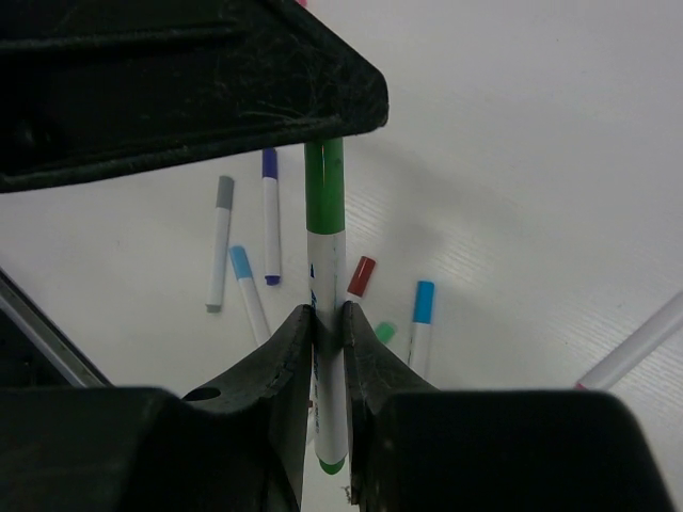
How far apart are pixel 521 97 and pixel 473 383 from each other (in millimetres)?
211

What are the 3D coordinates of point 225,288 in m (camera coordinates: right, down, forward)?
(-0.101, 0.025, 0.362)

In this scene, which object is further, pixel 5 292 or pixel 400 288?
pixel 5 292

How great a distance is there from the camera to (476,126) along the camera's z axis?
31.8 cm

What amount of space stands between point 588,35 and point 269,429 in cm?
36.0

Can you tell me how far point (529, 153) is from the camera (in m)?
0.302

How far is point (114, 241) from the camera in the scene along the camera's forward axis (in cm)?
41.1

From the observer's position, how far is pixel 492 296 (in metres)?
0.294

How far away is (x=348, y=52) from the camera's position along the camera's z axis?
0.296ft

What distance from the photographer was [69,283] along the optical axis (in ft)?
1.379

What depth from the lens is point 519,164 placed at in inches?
11.95

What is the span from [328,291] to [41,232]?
1.463ft

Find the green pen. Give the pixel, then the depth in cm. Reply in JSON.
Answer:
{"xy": [326, 268], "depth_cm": 13.5}

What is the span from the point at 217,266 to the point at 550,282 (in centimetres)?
26.1

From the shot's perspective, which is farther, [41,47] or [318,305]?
[318,305]

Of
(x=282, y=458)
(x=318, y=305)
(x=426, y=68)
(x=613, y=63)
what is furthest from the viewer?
(x=426, y=68)

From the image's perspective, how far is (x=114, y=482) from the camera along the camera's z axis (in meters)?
0.030

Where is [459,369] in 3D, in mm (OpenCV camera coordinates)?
(81, 77, 292)
